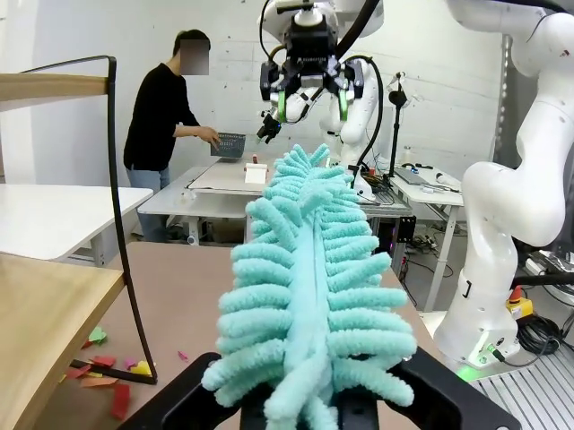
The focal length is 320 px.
What's the camera depth reading for the shelf @ x=45, y=304 (feet)? Answer: about 0.7 ft
how far away is the spot at x=169, y=205 from the camera in this shot
Measure in feet. Answer: about 5.6 ft
In the actual world, the shelf @ x=45, y=304 is how far from the spot at x=250, y=46 (feet)? Answer: about 10.2 ft
If I drew a straight line from the spot at x=169, y=205 to the spot at x=459, y=256, how long would it be (feet)? Answer: about 8.3 ft
Tell me the distance from the camera to the spot at x=459, y=256. Measure in feet. Answer: about 9.1 ft
How far back from the lens is the spot at x=250, y=46 (feet)? Answer: about 9.0 ft
